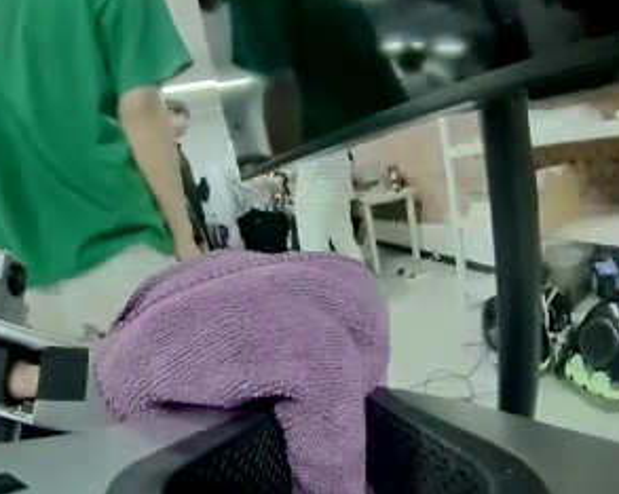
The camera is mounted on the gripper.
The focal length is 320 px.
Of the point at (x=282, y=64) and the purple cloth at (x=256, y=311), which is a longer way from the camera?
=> point at (x=282, y=64)
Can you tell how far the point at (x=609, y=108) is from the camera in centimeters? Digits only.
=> 122.4
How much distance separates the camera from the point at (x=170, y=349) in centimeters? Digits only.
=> 8.2
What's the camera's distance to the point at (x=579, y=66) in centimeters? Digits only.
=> 11.5
